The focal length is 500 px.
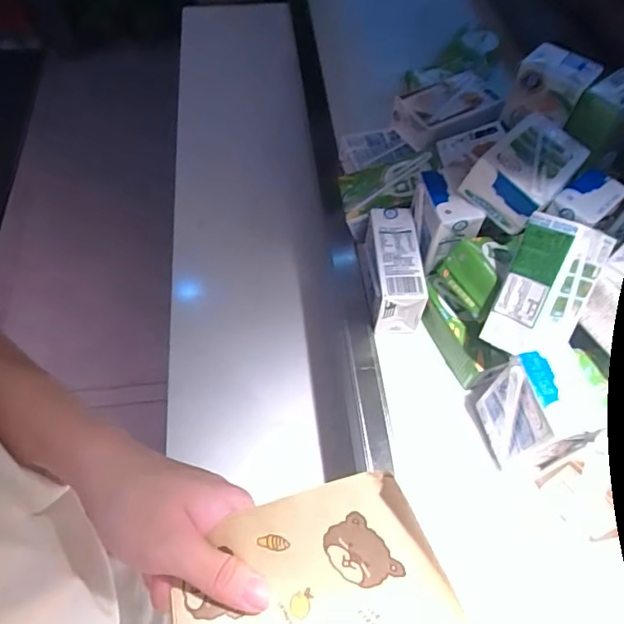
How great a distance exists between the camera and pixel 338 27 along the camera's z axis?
3.451 ft

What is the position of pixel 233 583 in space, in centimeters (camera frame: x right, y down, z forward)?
(-3.9, 13.5, 24.7)

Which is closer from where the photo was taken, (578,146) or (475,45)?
(578,146)

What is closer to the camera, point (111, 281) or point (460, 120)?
point (460, 120)

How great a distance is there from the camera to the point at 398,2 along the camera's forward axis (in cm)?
93.9

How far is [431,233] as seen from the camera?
45.5 cm

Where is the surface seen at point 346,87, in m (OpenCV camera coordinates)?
(0.086, -0.561, 1.245)

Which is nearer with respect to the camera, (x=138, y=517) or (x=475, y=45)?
(x=138, y=517)

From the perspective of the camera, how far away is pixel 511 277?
38.4 centimetres

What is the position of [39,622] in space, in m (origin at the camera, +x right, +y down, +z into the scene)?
(-0.139, 0.159, 0.254)

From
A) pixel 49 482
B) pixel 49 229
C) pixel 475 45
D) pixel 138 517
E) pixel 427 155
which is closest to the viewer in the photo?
pixel 138 517

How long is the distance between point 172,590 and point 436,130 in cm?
47.5

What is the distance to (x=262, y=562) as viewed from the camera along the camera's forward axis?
0.257m

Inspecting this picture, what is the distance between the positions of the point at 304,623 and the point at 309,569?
2.6 cm

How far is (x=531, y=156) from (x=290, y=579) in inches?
14.80

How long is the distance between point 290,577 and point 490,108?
0.505 m

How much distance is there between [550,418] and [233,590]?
233 millimetres

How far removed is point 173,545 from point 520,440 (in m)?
0.270

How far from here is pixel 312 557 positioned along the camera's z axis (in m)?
0.251

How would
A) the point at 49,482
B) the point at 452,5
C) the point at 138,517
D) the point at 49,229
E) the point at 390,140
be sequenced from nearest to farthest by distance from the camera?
the point at 138,517, the point at 49,482, the point at 390,140, the point at 452,5, the point at 49,229

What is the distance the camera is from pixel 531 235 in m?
0.372

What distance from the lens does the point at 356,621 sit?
246 millimetres

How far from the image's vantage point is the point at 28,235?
1948 millimetres
